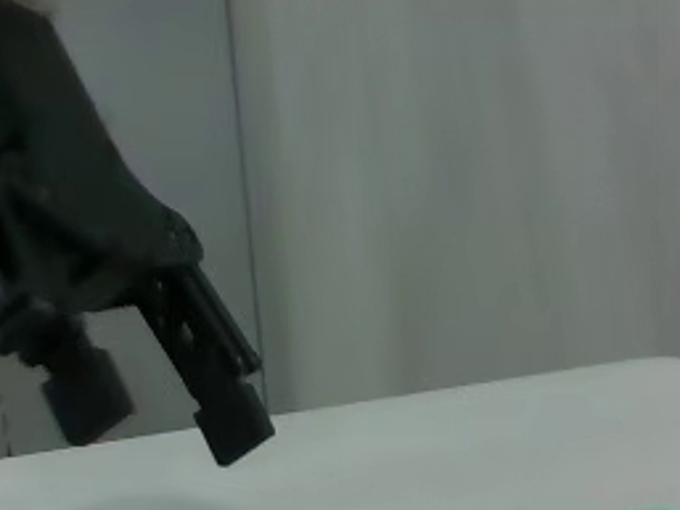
**Question:** Depth order question: does the surface at (474, 62) come after the surface at (371, 133) going away from the camera?
**Answer:** No

**Question:** Compute the depth of the surface at (448, 281) in camera coordinates. Report lengths in m. Digits only.
**Answer:** 1.34

**Question:** I want to know how far the surface at (654, 257) is from the camera. Report lengths in m. Digits only.
**Answer:** 1.05

**Question:** Measure the surface at (572, 252) to the surface at (474, 62), straight line. Report lengths in m. Digits only.
**Answer:** 0.18

**Question:** Need to know the nearer one: the surface at (549, 294) or the surface at (302, 186).
**Answer:** surface at (549, 294)

**Question:** Estimate the distance between the camera and the surface at (572, 252). Report lengths in m. Digits only.
**Answer:** 1.15

